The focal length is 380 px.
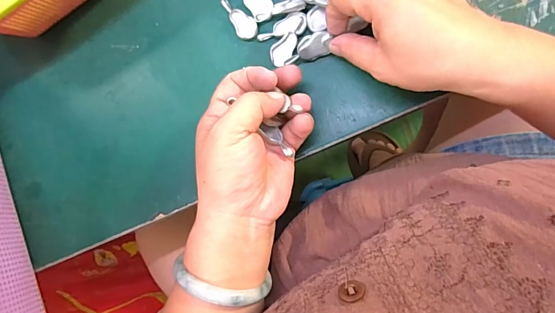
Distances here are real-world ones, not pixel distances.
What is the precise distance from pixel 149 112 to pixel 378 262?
23.3 cm

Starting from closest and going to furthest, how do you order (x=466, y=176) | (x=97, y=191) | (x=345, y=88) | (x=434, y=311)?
(x=434, y=311), (x=466, y=176), (x=345, y=88), (x=97, y=191)

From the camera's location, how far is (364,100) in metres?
0.295

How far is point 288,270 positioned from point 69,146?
220 millimetres

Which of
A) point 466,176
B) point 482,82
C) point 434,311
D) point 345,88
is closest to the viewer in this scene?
point 434,311

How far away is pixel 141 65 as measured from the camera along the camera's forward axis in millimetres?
336

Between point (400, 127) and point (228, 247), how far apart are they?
0.852 meters

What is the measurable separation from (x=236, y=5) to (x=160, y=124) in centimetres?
11.9

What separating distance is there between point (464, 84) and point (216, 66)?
193 millimetres

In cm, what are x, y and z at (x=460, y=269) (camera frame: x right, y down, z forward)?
(7.9, 4.8, 16.1)

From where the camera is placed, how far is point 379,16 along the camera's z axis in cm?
22.8

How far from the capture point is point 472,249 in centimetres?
16.3

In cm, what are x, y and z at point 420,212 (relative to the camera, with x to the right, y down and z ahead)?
(7.8, 3.0, 20.3)

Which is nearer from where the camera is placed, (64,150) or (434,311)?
(434,311)

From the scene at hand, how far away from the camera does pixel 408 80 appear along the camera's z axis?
0.240 metres

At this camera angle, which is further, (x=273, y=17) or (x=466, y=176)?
(x=273, y=17)

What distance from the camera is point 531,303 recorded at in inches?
5.41

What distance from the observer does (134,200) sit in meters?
0.326

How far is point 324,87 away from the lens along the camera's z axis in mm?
304

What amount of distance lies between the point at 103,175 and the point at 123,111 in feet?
0.189

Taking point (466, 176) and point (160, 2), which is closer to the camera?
point (466, 176)

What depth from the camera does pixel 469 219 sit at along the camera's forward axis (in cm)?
17.7

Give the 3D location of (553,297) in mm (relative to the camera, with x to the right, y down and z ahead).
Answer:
(100, 51, 134)
